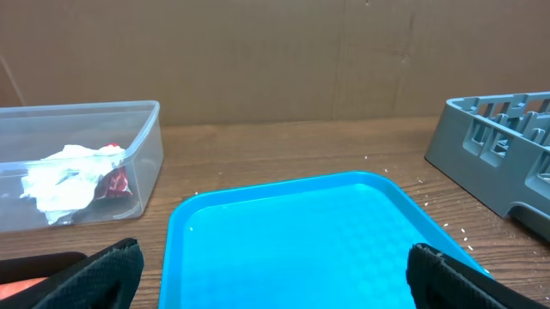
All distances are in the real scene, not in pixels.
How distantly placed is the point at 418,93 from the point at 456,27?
145 mm

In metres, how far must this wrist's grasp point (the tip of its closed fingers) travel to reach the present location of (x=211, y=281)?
0.208

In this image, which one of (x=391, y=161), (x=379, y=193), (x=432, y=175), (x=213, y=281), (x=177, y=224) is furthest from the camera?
(x=391, y=161)

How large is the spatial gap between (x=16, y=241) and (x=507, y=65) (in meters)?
0.914

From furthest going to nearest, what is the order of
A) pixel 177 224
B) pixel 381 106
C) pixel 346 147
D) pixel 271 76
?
pixel 381 106
pixel 271 76
pixel 346 147
pixel 177 224

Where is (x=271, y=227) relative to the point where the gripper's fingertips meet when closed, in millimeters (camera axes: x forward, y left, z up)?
(240, 4, -53)

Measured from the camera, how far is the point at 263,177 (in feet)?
1.416

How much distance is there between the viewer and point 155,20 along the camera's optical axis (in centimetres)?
50.5

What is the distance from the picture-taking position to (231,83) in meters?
0.576

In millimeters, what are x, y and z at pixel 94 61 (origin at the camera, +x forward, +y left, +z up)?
(534, 350, 182)

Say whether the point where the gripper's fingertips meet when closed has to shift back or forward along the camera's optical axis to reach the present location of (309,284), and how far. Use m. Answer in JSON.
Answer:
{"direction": "forward", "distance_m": 0.174}

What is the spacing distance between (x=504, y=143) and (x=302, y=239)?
293 millimetres

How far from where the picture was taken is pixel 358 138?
1.792 feet

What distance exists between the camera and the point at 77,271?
0.067 metres

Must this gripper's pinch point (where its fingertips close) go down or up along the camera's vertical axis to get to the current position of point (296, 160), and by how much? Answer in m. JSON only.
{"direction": "up", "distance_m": 0.026}

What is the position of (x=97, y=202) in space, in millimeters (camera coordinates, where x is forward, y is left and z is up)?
(332, 215, -56)

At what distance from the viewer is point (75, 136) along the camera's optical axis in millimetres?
444

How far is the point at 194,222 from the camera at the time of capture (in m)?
0.343

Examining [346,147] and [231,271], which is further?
[346,147]

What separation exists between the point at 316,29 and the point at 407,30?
0.611 ft

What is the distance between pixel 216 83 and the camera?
0.573 m

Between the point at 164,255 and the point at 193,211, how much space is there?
8.0 centimetres

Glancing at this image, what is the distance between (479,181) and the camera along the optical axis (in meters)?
0.382

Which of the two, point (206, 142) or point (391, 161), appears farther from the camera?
point (206, 142)

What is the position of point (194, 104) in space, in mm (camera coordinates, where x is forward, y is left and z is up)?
(591, 173, 108)

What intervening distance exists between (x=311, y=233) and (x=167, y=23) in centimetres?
45.1

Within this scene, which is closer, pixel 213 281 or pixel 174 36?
pixel 213 281
